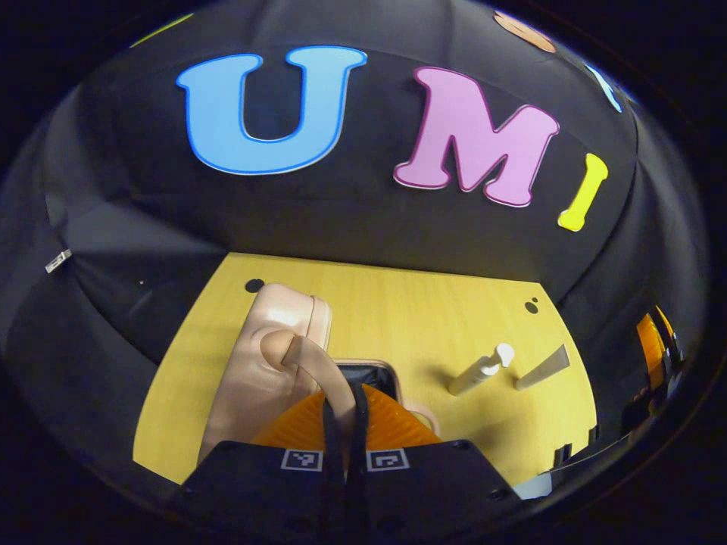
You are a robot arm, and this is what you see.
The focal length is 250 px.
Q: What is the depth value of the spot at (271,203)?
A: 50.9 centimeters.
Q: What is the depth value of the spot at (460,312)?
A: 63.0 centimeters.
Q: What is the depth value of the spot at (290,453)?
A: 6.1 centimeters.
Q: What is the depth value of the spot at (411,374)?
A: 47.2 centimeters.
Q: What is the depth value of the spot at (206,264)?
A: 67.2 centimeters.
